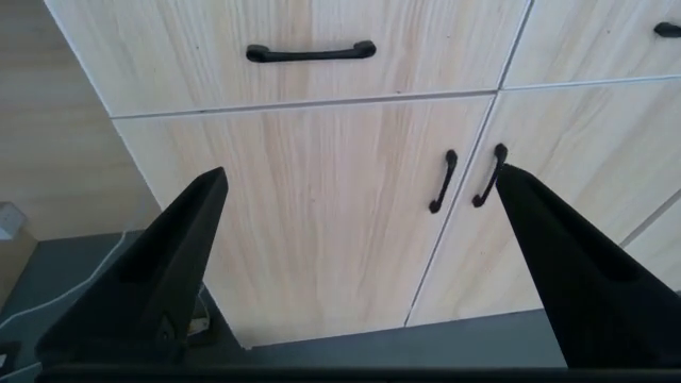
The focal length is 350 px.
Camera distance of the spot at 469,176 in centimetres?
Approx. 54.3 centimetres

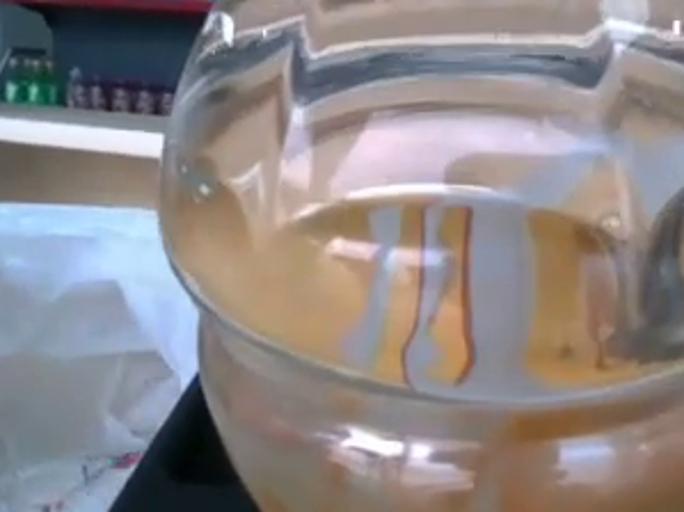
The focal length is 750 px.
Camera distance of the spot at 69,396 in centimetres?
Approx. 49.2 centimetres

